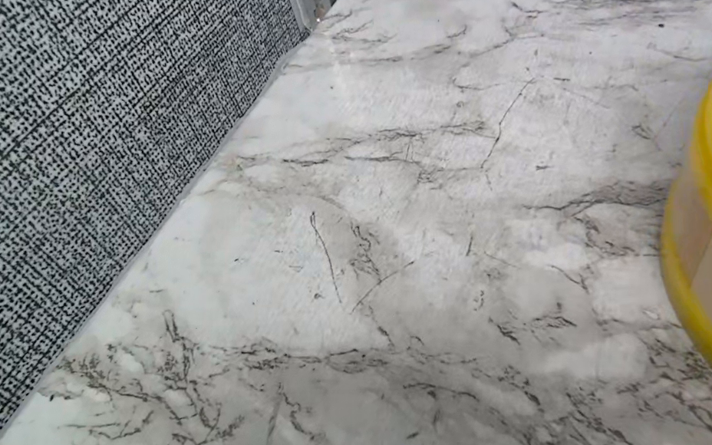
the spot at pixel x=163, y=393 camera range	22.9cm
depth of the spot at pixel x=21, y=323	30.2cm
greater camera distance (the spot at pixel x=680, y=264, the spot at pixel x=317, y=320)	the spot at pixel x=317, y=320
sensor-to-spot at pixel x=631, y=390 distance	18.4cm
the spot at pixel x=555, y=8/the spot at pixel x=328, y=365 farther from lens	the spot at pixel x=555, y=8
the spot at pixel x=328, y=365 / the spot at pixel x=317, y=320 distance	2.2cm
